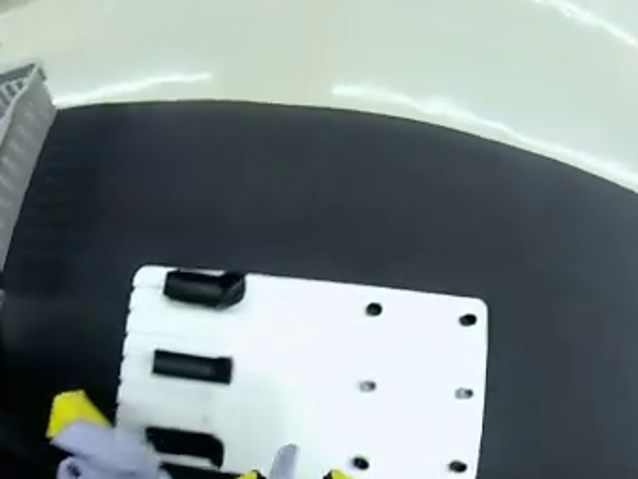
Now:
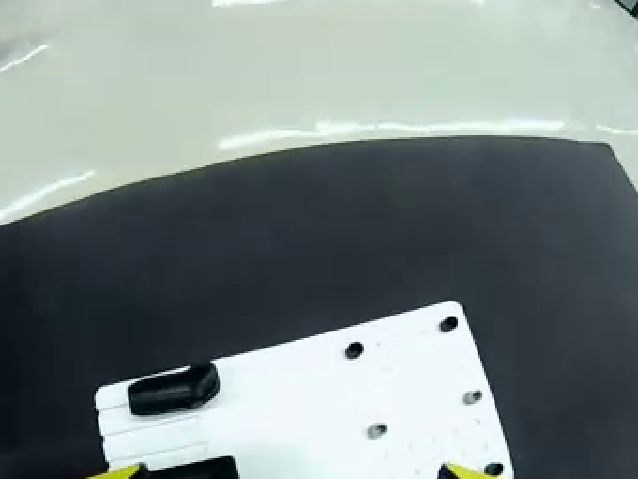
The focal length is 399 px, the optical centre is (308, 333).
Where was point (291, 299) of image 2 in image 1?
[337, 246]
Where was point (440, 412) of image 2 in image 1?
[429, 394]
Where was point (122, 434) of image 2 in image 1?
[147, 312]
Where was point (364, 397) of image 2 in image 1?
[367, 353]
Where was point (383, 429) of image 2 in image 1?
[373, 387]
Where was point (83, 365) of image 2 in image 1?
[134, 243]
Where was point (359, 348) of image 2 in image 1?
[378, 309]
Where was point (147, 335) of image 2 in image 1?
[201, 234]
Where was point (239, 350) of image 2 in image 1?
[274, 273]
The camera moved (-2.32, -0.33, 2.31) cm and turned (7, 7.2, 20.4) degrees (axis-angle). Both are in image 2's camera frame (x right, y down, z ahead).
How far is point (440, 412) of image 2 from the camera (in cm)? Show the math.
Match in image 1: (429, 394)
Lens distortion: too large to triangulate
Estimated depth ≈ 28.3 cm
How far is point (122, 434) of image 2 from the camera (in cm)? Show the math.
Match in image 1: (147, 312)
Lens distortion: too large to triangulate
Estimated depth ≈ 26.3 cm
